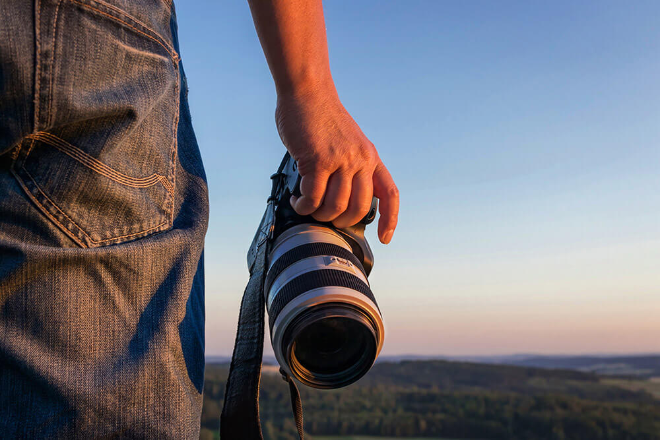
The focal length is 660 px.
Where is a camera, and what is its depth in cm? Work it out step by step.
Position in the image: (317, 291)
Edge pixels: (286, 155), (339, 386)
Size in the image = √((339 − 286)² + (386 − 155)²) = 237 px
Actual size ≈ 19.8 cm
Distance = focal length × actual size / size in the image = 660 × 19.8 / 237 = 55.1 cm
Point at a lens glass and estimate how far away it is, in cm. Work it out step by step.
Position in the image: (332, 345)
Edge pixels: (294, 352), (373, 338)
Size in the image = √((373 − 294)² + (352 − 338)²) = 80 px
Actual size ≈ 6.7 cm
Distance = focal length × actual size / size in the image = 660 × 6.7 / 80 = 55.3 cm
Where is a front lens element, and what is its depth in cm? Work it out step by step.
Position in the image: (330, 345)
Edge pixels: (288, 358), (375, 332)
Size in the image = √((375 − 288)² + (358 − 332)²) = 91 px
Actual size ≈ 7.5 cm
Distance = focal length × actual size / size in the image = 660 × 7.5 / 91 = 54.4 cm
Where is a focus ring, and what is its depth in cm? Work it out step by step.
Position in the image: (315, 283)
Edge pixels: (273, 299), (359, 278)
Size in the image = √((359 − 273)² + (299 − 278)²) = 89 px
Actual size ≈ 7.3 cm
Distance = focal length × actual size / size in the image = 660 × 7.3 / 89 = 54.1 cm
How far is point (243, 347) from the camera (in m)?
0.545
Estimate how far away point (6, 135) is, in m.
0.409
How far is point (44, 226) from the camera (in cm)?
42.1
